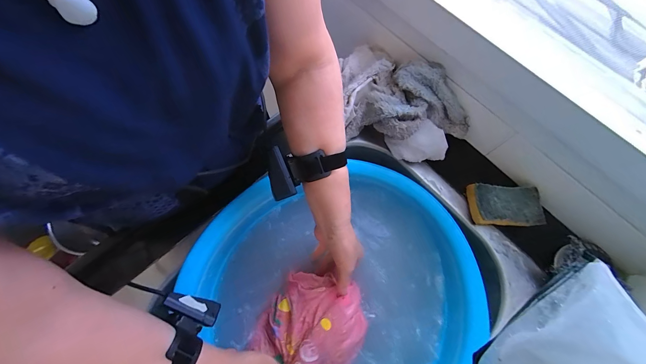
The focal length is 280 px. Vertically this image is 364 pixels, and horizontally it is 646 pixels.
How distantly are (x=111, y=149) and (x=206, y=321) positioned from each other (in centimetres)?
25.7

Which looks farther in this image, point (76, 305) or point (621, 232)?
point (621, 232)

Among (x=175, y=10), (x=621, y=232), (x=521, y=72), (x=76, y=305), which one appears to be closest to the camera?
(x=175, y=10)

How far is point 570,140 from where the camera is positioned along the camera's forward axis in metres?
0.36

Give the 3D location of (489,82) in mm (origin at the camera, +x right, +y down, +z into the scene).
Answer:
(236, -142, 394)

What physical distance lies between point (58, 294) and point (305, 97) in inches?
11.67

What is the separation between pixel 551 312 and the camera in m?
0.30

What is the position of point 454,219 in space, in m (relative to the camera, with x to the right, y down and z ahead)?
(0.221, 0.063, 0.468)

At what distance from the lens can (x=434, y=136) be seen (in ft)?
1.49

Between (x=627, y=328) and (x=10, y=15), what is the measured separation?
17.35 inches

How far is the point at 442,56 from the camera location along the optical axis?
0.42 meters

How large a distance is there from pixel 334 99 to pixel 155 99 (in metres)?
0.19

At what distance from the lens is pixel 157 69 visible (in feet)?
0.59

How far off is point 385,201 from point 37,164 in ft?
1.44

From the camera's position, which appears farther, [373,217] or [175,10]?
[373,217]

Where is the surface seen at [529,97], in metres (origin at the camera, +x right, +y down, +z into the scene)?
(0.269, -0.110, 0.361)

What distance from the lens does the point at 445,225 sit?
1.531 feet

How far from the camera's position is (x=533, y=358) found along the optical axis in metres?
0.26

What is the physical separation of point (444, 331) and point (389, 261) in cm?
13.5

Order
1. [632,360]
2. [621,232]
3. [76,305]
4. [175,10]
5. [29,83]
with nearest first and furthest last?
[29,83] < [175,10] < [632,360] < [76,305] < [621,232]

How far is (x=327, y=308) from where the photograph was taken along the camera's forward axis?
433 mm

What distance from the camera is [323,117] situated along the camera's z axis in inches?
13.10

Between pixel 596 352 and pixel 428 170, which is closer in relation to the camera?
pixel 596 352
